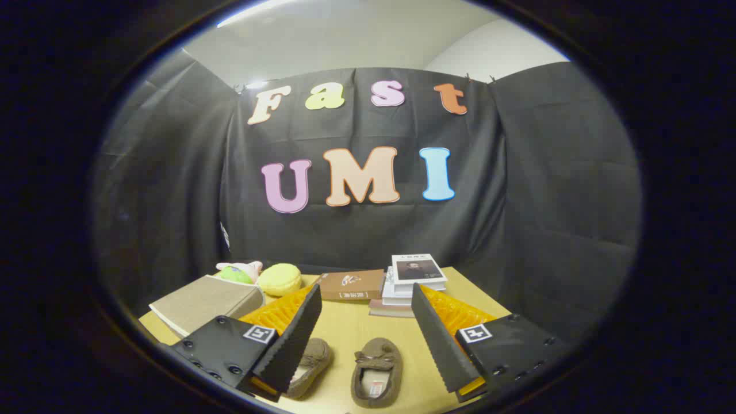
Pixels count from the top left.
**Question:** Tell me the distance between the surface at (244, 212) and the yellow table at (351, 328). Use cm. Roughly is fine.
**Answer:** 98

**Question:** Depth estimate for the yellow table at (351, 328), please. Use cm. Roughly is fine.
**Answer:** 43

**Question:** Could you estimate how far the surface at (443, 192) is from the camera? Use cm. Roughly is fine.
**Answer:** 94

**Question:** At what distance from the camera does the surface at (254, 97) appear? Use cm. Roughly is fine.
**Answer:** 90

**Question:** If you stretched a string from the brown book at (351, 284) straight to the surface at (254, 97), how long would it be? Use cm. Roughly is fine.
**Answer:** 151

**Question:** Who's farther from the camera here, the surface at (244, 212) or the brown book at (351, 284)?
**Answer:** surface at (244, 212)

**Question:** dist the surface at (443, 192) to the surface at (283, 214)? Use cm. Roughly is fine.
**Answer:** 89

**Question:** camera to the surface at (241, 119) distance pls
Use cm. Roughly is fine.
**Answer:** 92

